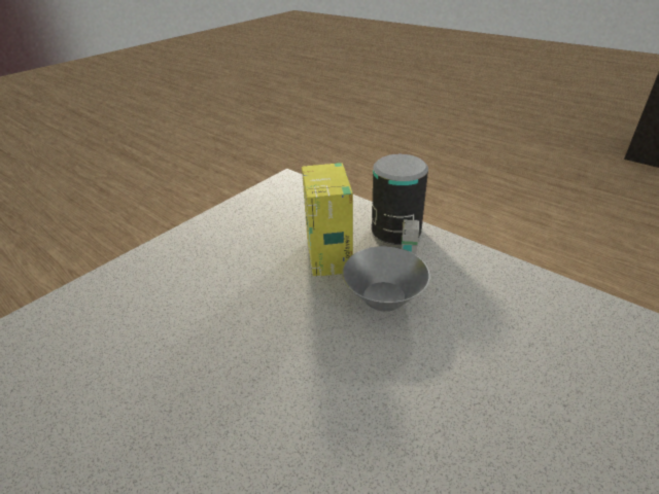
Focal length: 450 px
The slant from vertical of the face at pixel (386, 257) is 33 deg.
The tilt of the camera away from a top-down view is 53 deg.
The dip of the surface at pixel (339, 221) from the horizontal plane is 90 deg.
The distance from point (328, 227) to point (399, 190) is 11.1 cm.
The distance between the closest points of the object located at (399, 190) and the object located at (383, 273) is 5.6 cm.
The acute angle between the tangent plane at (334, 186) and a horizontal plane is 0 deg.
